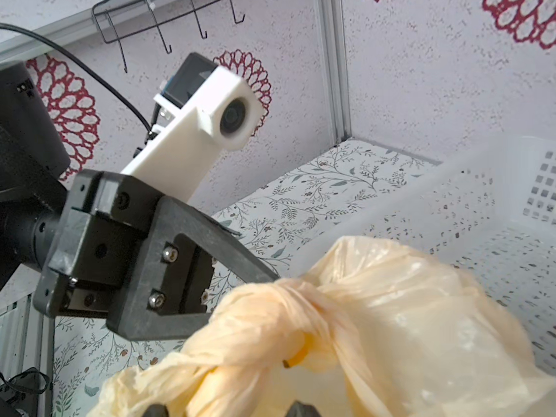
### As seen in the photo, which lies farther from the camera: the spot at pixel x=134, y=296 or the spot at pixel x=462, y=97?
spot at pixel x=462, y=97

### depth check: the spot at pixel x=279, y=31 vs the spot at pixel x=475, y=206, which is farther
spot at pixel x=279, y=31

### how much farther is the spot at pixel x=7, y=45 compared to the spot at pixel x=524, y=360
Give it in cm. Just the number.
33.8

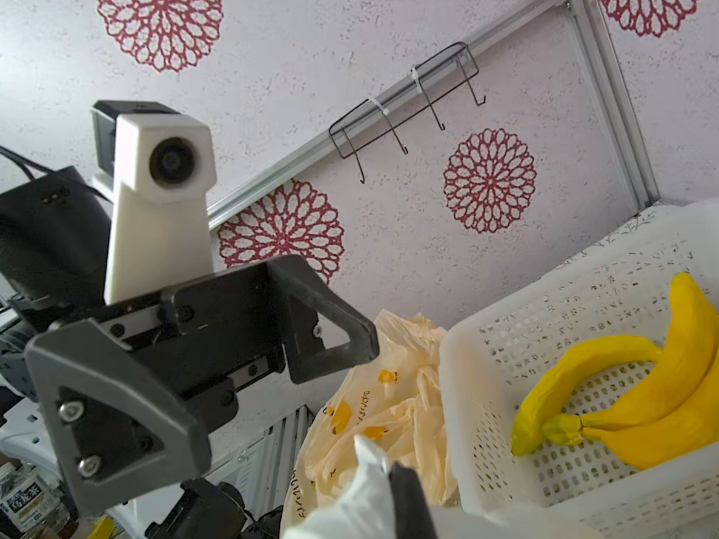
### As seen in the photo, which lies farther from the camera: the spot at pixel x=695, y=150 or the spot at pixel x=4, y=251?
spot at pixel x=695, y=150

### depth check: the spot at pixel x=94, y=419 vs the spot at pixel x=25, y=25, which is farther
spot at pixel x=25, y=25

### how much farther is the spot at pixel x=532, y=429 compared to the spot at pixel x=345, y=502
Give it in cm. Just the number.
32.8

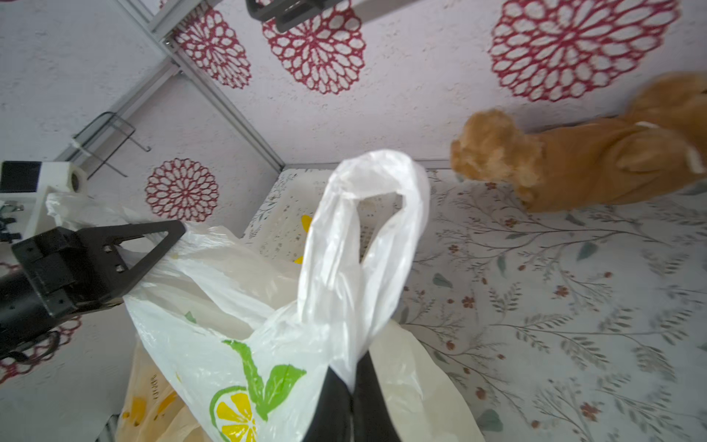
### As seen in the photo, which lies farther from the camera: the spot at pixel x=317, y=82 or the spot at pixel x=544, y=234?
spot at pixel x=317, y=82

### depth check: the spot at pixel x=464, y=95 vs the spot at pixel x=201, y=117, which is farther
spot at pixel x=201, y=117

